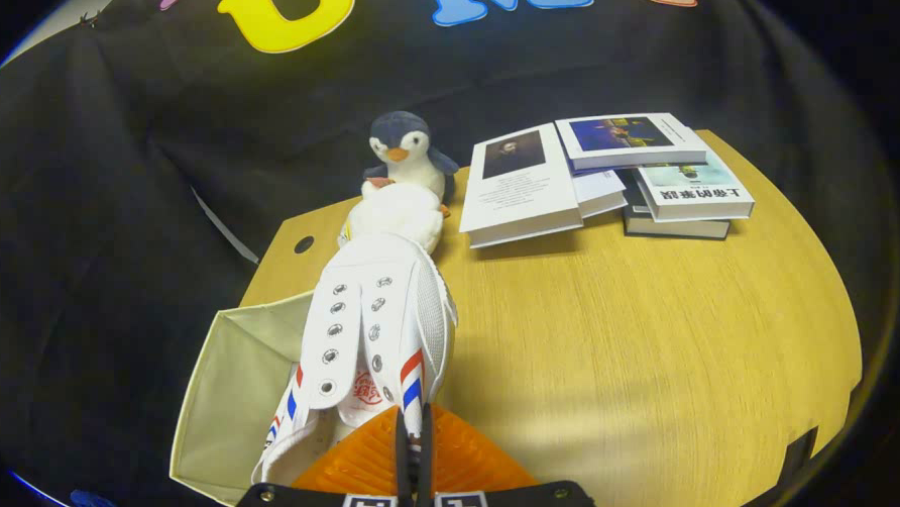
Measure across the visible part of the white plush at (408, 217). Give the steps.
Physical size ≈ 14.7 cm
Endpoints: (349, 212), (443, 220)
Size in pixels = √((443 - 349)² + (220 - 212)²) = 94 px
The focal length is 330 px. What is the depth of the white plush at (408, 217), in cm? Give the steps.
Distance from the camera = focal length · physical size / size in pixels = 330 · 14.7 / 94 = 51.6 cm
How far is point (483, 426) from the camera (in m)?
0.328
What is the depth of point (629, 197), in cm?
40.0
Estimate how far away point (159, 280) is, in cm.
75.9
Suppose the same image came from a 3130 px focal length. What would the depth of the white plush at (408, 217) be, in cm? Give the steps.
Distance from the camera = focal length · physical size / size in pixels = 3130 · 14.7 / 94 = 489.5 cm
